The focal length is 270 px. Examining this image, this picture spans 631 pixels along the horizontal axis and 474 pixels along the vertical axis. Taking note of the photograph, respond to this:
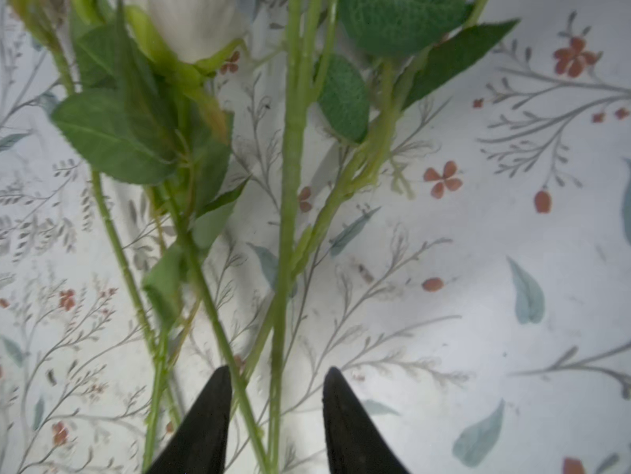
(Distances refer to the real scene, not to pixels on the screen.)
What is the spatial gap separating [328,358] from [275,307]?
35mm

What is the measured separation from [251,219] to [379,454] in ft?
0.328

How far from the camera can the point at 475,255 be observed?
12.2 centimetres

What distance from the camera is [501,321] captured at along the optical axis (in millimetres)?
123

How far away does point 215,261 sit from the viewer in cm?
13.8

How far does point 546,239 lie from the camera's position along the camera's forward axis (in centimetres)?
11.8

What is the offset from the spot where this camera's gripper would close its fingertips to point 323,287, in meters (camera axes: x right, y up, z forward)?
(0.018, 0.026, 0.037)

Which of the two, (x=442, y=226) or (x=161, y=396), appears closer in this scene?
(x=442, y=226)

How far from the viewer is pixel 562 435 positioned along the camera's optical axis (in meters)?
0.123

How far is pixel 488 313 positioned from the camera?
123 millimetres

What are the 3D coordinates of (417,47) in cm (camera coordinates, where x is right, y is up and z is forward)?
(3.2, 5.8, 9.1)

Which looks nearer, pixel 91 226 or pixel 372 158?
pixel 372 158

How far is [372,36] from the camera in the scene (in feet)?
0.294

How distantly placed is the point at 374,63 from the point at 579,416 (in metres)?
0.156

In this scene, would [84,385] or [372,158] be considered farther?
[84,385]

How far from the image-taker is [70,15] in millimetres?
138

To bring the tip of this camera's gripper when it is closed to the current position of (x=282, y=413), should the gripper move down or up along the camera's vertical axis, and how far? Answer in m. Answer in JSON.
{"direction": "down", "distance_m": 0.037}

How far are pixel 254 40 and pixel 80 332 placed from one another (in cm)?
19.6

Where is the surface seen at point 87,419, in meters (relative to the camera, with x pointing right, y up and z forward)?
(-0.152, -0.114, 0.158)

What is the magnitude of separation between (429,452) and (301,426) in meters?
0.058

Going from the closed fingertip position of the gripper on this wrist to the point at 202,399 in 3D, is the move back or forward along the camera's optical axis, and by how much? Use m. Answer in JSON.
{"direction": "back", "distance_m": 0.024}

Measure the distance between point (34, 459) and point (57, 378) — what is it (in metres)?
0.067

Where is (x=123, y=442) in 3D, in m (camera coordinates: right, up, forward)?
(-0.122, -0.123, 0.155)

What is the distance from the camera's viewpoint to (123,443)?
155mm

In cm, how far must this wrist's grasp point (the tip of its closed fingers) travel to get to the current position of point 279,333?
3.8
